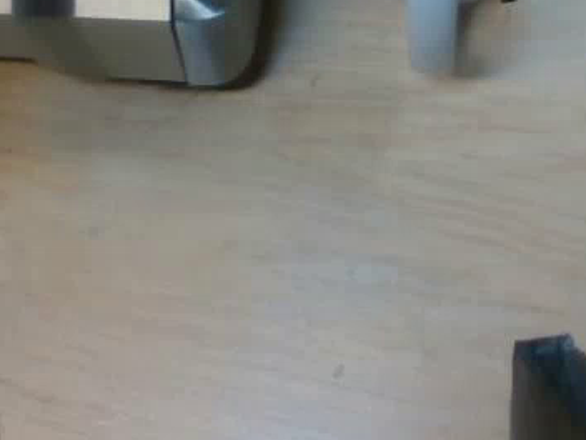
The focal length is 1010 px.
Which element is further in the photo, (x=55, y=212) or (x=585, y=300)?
(x=55, y=212)

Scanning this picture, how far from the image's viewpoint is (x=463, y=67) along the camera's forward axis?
40.8 cm

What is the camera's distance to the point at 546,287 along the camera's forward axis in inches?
14.85

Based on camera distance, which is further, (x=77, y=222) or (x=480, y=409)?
(x=77, y=222)

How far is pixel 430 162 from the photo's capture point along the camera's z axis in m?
0.40

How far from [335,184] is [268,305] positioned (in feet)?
0.18

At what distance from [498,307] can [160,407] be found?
0.431 ft

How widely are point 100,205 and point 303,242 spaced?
0.09 metres

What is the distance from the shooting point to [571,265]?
0.38m

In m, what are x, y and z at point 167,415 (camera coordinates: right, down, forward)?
(-0.048, 0.074, 0.385)

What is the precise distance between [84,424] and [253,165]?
121 mm

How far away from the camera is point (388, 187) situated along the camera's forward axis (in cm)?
39.8

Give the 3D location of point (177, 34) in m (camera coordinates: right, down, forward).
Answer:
(-0.043, -0.070, 0.380)

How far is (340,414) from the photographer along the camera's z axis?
37.5 cm

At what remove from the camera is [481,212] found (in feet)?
1.28

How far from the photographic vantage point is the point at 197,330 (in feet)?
1.29

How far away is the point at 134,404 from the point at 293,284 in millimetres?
77

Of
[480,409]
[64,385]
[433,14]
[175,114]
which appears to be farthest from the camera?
[175,114]

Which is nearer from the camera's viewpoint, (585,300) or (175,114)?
(585,300)

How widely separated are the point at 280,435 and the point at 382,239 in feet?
0.27

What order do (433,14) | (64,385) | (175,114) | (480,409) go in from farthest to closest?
(175,114), (64,385), (480,409), (433,14)

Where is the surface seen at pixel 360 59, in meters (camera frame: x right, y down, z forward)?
(0.027, -0.066, 0.416)

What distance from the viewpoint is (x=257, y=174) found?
1.339ft
